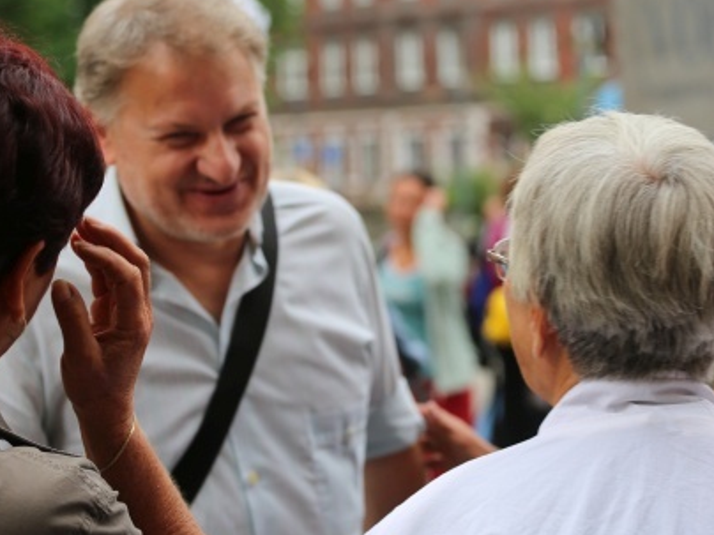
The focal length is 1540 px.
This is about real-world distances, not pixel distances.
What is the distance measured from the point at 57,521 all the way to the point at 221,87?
55.7 inches

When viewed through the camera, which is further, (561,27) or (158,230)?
(561,27)

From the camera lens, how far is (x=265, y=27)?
322 centimetres

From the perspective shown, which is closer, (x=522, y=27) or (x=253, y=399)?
(x=253, y=399)

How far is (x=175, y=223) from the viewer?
2983 mm

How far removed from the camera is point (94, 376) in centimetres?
208

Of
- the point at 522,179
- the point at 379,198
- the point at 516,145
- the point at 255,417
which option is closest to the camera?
the point at 522,179

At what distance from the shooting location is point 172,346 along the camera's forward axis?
2.94 meters

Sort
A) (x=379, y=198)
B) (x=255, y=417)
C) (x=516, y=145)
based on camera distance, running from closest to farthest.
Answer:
(x=255, y=417)
(x=516, y=145)
(x=379, y=198)

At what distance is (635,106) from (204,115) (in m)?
5.89

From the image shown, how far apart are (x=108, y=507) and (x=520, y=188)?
681 millimetres

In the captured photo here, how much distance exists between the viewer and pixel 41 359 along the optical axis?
2730 mm

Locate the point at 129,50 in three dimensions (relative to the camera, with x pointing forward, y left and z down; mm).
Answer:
(2977, 441, -422)

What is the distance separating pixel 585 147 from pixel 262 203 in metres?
1.28

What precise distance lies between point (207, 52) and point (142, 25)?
0.14 m

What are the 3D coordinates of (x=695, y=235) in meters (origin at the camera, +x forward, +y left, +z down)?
(1.90, -0.42, -0.04)

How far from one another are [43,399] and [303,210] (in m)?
0.77

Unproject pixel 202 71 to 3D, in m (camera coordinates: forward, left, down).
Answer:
(2.96, 0.30, -0.38)

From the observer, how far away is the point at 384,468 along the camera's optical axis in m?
3.47

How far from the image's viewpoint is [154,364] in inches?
114

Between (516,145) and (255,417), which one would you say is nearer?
(255,417)

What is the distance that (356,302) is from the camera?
324cm

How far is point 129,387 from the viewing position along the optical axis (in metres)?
2.10
